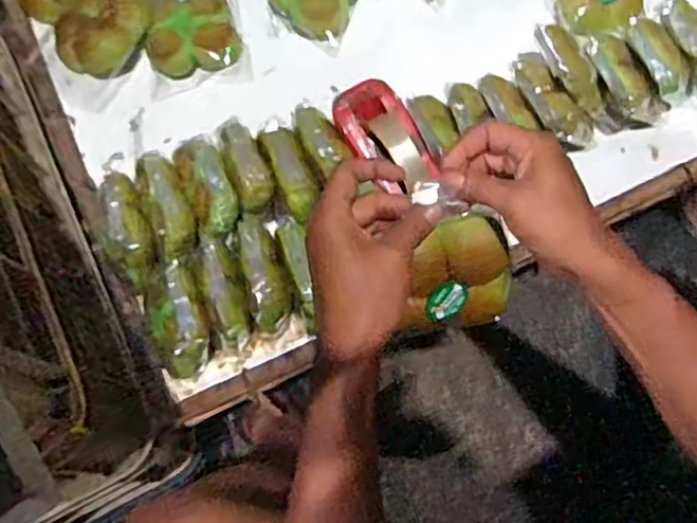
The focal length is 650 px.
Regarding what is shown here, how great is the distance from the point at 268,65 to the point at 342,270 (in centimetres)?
48.9

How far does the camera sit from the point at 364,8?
83.5cm

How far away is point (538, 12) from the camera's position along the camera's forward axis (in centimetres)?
80.6

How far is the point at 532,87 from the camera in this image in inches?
26.72

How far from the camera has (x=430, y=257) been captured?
1.549 feet

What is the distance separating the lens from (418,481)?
0.931 metres

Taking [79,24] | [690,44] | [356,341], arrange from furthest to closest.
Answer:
[79,24]
[690,44]
[356,341]

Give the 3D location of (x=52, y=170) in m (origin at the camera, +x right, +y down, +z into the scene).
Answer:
(-0.338, -0.104, 0.830)

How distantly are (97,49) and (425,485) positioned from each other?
2.304ft

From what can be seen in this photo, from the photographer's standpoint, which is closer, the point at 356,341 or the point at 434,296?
the point at 356,341

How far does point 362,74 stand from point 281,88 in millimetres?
98

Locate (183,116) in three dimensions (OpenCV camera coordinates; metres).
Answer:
(-0.190, -0.169, 0.815)

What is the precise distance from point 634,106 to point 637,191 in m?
0.099

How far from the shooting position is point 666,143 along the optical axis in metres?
0.723

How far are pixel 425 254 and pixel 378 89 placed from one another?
278mm

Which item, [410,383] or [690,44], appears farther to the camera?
[410,383]

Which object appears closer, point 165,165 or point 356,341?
point 356,341

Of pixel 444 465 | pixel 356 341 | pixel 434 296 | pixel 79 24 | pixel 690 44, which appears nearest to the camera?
pixel 356 341

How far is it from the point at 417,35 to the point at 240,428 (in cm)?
57.7

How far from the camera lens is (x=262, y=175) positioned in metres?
0.673

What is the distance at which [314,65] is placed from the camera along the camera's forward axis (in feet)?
2.674

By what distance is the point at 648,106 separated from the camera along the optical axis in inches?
27.08

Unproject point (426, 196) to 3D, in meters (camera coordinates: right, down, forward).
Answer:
(0.055, -0.045, 0.447)
